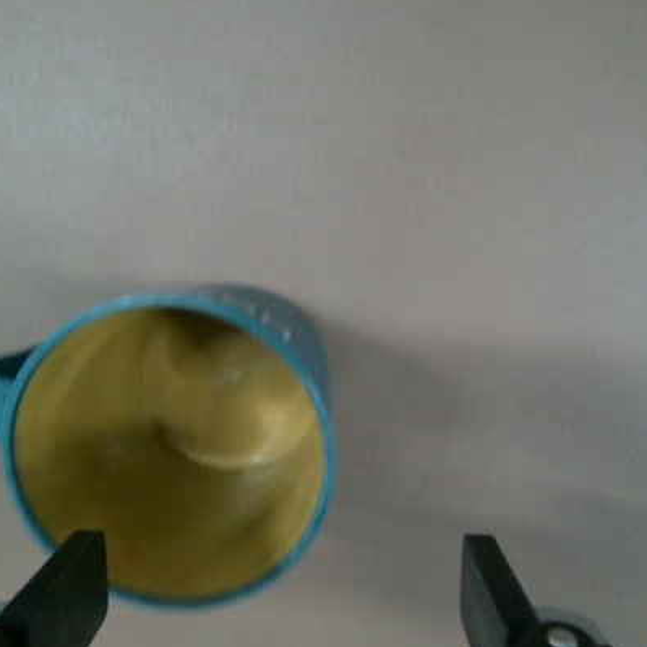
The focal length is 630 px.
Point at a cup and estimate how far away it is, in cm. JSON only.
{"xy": [162, 425], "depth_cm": 25.1}
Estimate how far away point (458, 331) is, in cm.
24.8
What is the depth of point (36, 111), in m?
0.240
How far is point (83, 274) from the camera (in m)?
0.247
